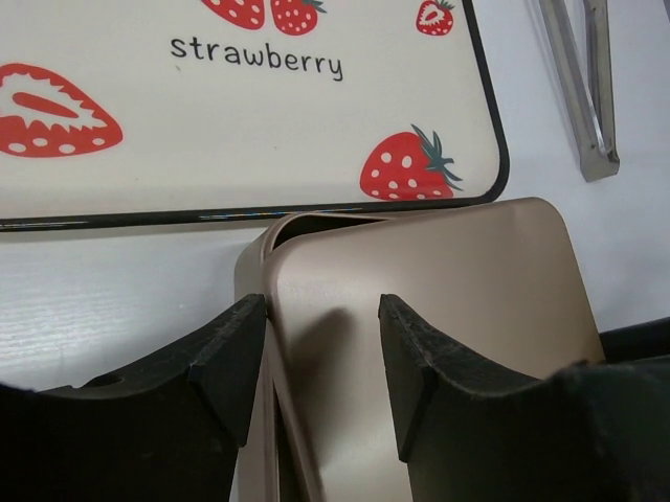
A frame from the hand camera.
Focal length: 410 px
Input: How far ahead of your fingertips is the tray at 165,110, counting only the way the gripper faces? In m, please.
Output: 0.115
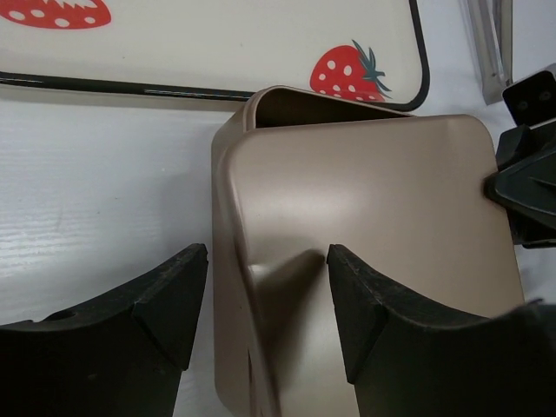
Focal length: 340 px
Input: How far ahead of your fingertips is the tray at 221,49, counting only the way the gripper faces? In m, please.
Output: 0.142
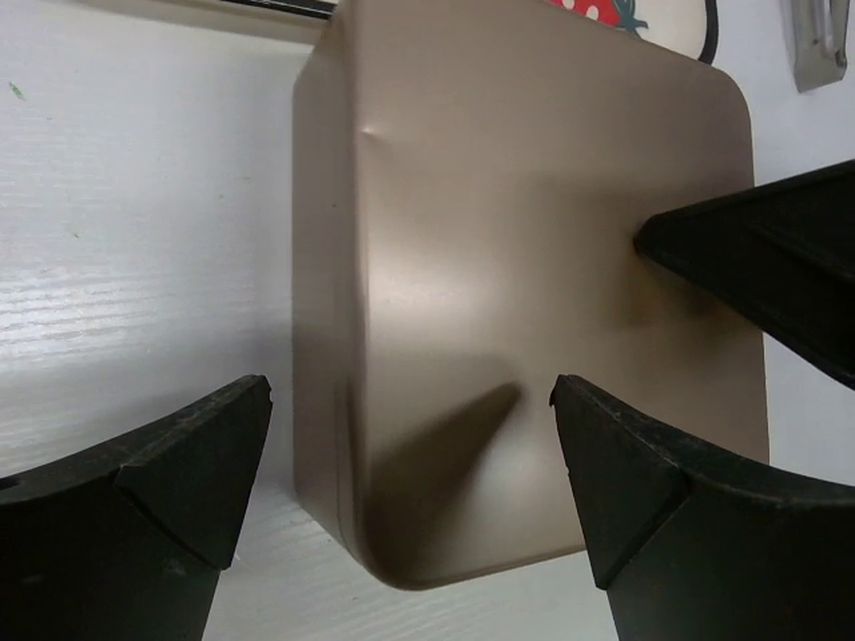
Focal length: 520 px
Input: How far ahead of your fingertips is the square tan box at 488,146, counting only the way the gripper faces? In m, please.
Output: 0.058
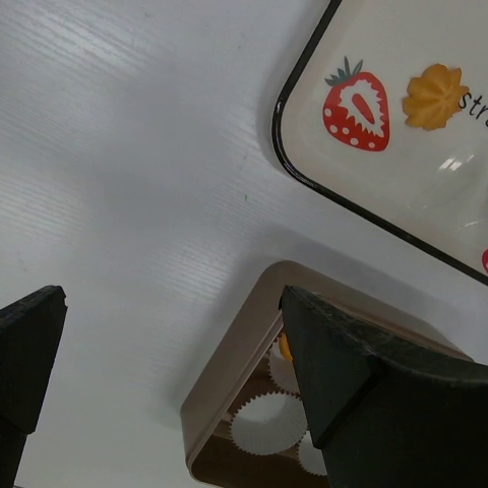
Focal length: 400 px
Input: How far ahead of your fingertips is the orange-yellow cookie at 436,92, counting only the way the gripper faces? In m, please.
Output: 0.174
